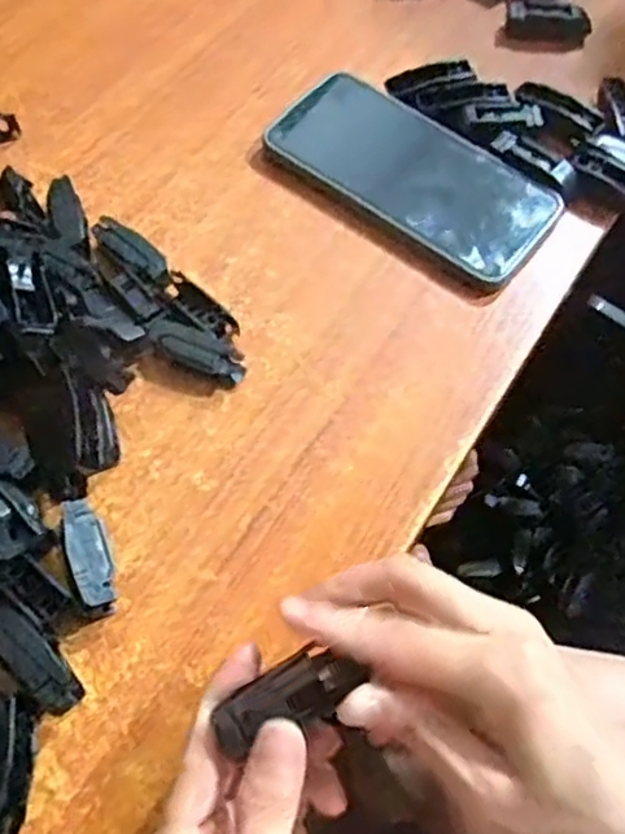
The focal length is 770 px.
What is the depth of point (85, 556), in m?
0.322
